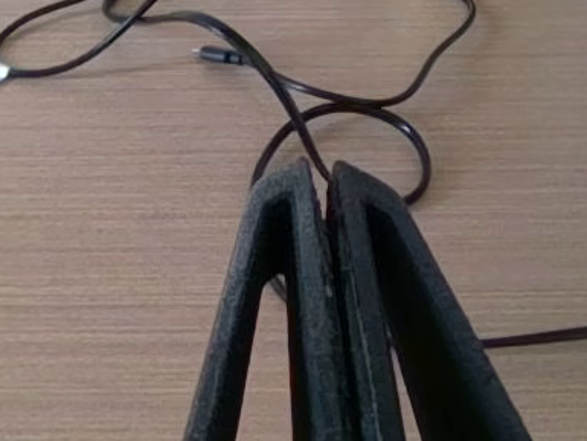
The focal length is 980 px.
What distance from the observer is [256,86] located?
17.26 inches

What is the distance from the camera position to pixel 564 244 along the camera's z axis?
0.382 m

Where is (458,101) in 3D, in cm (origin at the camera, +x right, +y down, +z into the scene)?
(7.0, -5.2, 43.4)

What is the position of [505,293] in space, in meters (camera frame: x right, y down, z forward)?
(0.076, 0.026, 0.364)

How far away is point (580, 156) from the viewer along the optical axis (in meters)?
0.413

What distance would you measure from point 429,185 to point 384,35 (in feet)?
0.324

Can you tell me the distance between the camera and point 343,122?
42.1 cm

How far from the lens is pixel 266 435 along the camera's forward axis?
0.312 metres

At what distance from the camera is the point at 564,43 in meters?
0.463

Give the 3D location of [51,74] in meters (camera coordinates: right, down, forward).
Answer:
(-0.109, -0.066, 0.438)

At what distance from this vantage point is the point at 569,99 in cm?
43.6

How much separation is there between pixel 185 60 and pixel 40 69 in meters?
0.066

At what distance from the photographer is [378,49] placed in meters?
0.457

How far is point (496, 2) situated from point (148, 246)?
0.222 m

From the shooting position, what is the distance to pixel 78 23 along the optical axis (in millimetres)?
470
